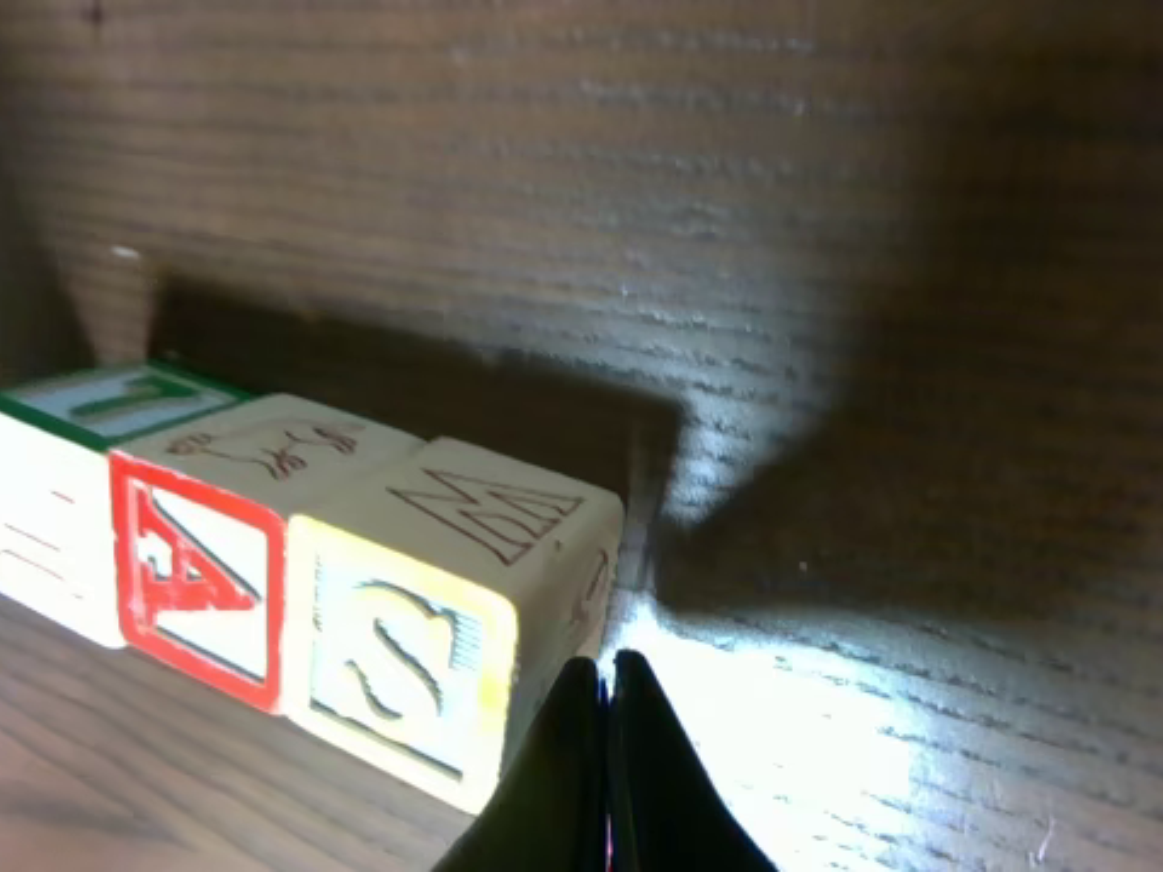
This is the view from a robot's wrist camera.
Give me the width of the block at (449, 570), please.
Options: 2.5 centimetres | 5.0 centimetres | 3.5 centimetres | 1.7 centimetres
3.5 centimetres
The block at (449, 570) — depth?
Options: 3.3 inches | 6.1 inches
3.3 inches
